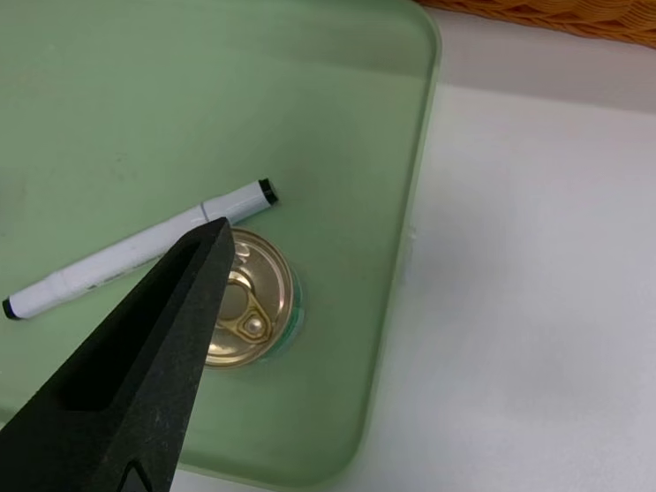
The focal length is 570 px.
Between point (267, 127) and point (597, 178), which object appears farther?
point (267, 127)

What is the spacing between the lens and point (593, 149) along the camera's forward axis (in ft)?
0.966

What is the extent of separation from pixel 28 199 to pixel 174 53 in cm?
11.7

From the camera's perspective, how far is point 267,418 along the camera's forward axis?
292 mm

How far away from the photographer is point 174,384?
0.091 meters

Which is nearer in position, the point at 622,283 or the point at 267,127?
the point at 622,283

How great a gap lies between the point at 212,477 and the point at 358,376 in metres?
0.086

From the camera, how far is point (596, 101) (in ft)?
0.986

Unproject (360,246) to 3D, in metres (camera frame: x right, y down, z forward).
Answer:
(0.018, 0.000, 0.304)

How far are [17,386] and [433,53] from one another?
0.944 feet

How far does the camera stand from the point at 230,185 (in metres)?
0.325

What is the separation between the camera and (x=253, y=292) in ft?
0.895

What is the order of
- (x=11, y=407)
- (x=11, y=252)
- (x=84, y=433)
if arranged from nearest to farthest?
(x=84, y=433) < (x=11, y=407) < (x=11, y=252)

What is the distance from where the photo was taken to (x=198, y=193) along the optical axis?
328 mm

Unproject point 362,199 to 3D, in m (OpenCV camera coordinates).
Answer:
(0.019, -0.025, 0.310)

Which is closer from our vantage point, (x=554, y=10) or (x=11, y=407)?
(x=554, y=10)

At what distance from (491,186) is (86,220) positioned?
0.223 meters

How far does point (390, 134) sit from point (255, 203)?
8.2cm

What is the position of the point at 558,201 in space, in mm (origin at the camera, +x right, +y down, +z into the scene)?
(122, -24, 291)

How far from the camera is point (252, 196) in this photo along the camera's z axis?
0.999 feet

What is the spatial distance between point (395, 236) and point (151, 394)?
0.229 m

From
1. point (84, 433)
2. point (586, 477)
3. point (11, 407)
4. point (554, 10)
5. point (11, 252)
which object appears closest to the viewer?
point (84, 433)

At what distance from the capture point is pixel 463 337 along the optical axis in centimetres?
28.4
